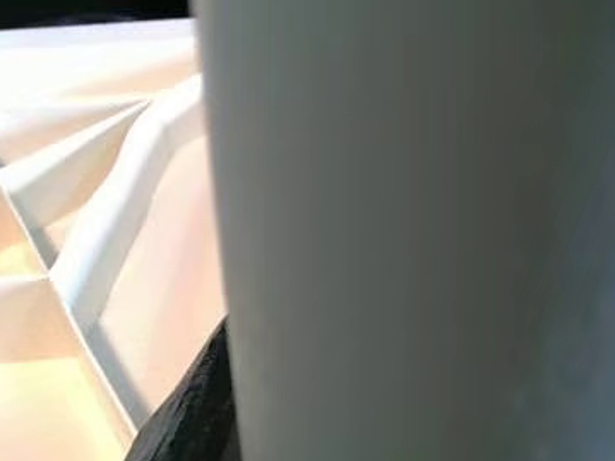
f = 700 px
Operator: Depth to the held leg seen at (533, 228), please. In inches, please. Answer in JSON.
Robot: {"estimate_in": 2.0}
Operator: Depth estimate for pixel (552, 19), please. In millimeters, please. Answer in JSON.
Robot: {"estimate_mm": 45}
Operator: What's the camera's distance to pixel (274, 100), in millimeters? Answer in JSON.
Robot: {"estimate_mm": 60}
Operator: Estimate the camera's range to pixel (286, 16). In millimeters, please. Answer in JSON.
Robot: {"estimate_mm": 52}
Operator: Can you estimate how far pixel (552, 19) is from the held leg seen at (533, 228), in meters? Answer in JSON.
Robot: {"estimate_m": 0.015}
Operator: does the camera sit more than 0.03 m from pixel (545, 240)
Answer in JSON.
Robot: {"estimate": true}
